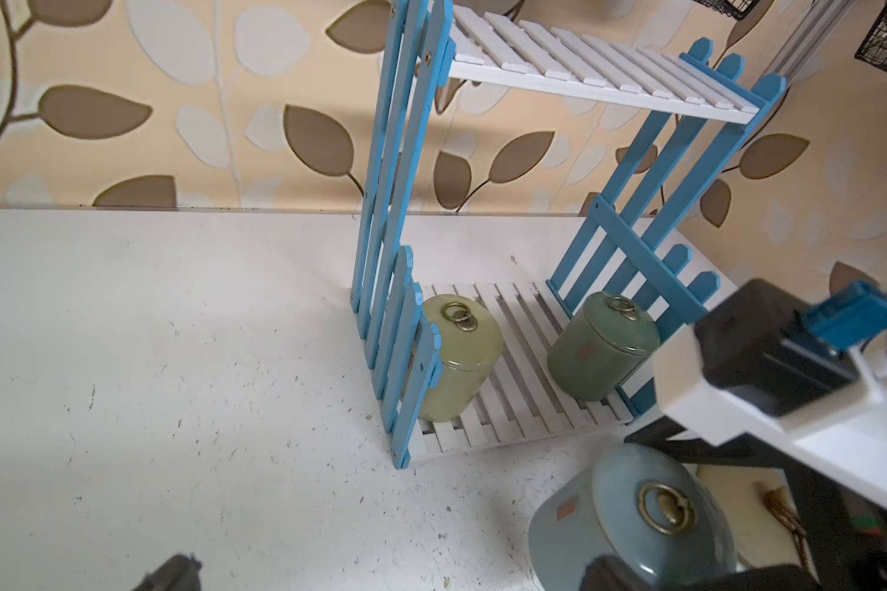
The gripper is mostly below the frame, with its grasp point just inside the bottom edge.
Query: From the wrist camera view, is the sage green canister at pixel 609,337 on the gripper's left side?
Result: No.
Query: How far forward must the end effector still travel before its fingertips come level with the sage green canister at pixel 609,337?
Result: 28 centimeters.
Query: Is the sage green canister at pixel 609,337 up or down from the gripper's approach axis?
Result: Down.
